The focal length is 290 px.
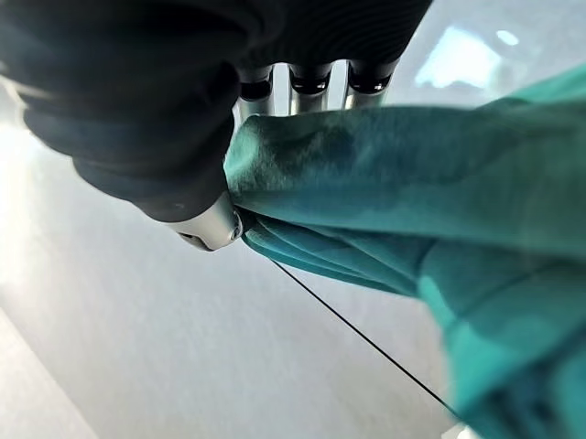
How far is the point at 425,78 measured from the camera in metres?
0.456

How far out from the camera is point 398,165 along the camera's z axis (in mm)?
94

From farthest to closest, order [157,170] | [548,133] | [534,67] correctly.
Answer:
[534,67]
[548,133]
[157,170]

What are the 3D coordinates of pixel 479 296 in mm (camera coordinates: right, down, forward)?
(64, 20, 93)

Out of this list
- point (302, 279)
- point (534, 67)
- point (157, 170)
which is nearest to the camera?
point (157, 170)

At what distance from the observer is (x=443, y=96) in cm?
44.6

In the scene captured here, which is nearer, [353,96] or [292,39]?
[292,39]

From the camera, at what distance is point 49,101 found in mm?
43

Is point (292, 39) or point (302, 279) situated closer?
point (292, 39)

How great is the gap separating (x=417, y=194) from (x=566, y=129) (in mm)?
50

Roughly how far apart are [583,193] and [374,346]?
513 mm

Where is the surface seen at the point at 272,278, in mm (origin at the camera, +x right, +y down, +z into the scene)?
(-14, 98, 619)

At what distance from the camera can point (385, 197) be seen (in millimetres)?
96

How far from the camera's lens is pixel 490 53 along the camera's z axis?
1.363 feet

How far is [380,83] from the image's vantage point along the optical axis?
0.362ft

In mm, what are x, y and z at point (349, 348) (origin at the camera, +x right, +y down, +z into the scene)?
(136, 224, 558)

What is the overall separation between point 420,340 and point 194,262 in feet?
1.656

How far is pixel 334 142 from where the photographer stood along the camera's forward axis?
0.319ft

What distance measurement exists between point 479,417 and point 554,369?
0.031 meters

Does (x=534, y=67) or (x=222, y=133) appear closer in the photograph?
(x=222, y=133)

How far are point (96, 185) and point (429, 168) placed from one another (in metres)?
0.095

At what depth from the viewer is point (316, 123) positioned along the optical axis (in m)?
0.101

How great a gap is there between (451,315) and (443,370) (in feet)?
1.567
